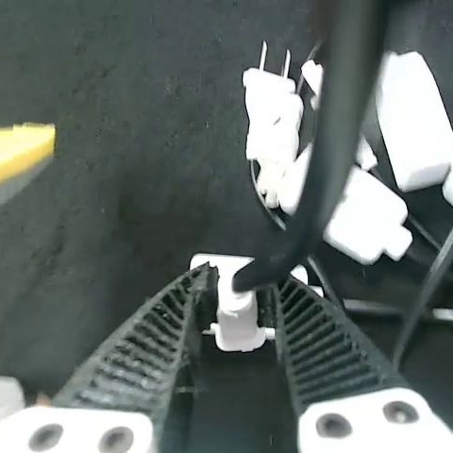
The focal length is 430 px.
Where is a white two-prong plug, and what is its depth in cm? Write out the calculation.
Pixel: (273, 103)
Edge pixels: (249, 125), (299, 123)
Size in the image = √((299 − 249)² + (125 − 123)²) = 50 px
Physical size ≈ 2.5 cm
Depth = focal length × physical size / size in the image = 430 × 2.5 / 50 = 21.5 cm
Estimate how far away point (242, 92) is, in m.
0.223
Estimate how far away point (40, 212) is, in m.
0.231
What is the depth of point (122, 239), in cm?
21.7
